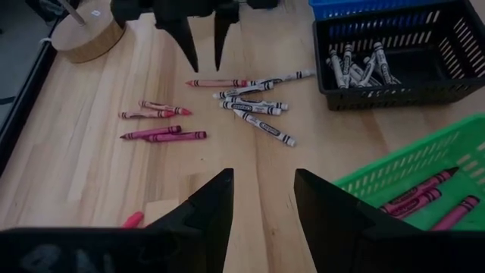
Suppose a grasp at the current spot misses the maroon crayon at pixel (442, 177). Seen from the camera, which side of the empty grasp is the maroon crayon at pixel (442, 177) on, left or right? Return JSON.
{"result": "right"}
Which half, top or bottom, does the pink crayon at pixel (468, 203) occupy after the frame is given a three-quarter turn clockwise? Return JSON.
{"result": "top"}
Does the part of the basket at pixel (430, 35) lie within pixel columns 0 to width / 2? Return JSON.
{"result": "no"}
